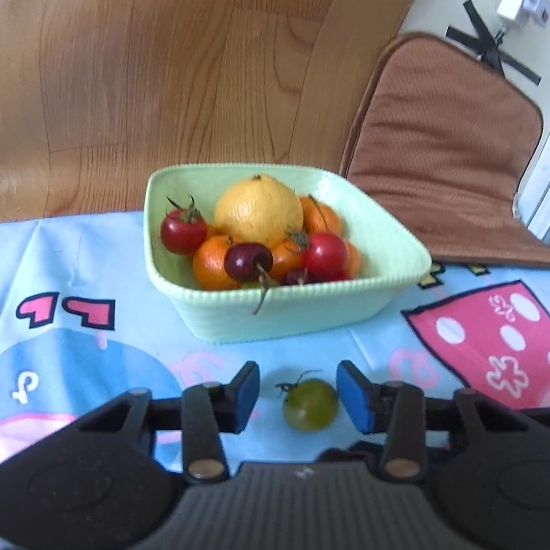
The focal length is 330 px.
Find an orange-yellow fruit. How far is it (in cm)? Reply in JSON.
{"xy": [257, 209], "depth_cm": 21.5}
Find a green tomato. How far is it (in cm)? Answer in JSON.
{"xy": [312, 401], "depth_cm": 14.5}
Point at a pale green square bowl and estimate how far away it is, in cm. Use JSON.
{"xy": [396, 260], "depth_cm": 22.6}
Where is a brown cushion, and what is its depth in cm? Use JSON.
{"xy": [443, 141], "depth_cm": 37.6}
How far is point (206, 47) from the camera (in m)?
0.232
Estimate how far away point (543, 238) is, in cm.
52.5
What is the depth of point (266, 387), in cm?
17.0
